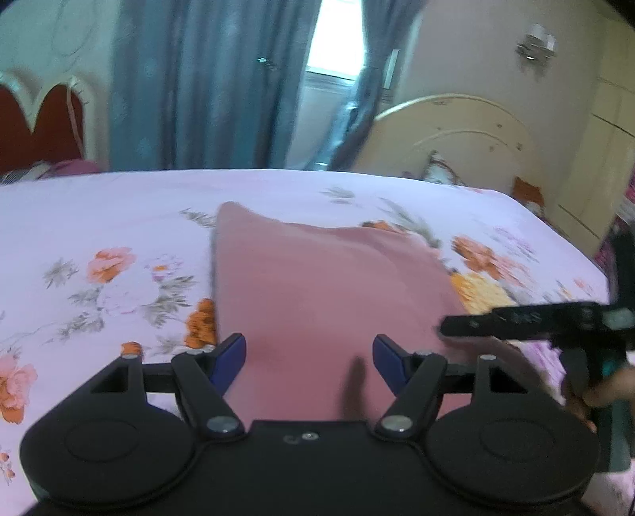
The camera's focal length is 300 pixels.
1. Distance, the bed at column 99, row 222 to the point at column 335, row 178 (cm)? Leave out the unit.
40.6
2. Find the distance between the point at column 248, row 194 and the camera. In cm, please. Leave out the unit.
42.5
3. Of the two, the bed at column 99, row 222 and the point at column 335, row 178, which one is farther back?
point at column 335, row 178
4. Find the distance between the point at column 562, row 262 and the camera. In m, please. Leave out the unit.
0.481
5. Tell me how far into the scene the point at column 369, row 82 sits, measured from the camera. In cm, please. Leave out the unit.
110.7
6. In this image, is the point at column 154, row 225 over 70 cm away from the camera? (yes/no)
no
